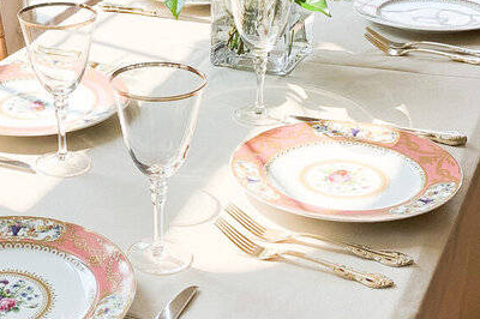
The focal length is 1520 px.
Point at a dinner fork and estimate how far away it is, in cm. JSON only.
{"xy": [322, 240], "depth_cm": 162.3}
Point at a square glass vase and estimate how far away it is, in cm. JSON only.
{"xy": [243, 53], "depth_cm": 211.4}
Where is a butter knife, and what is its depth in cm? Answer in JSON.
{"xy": [388, 124], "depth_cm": 187.7}
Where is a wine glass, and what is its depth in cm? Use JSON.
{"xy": [157, 142], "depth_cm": 151.3}
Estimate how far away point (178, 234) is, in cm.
164.2
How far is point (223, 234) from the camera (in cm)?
163.8
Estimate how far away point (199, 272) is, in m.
1.565
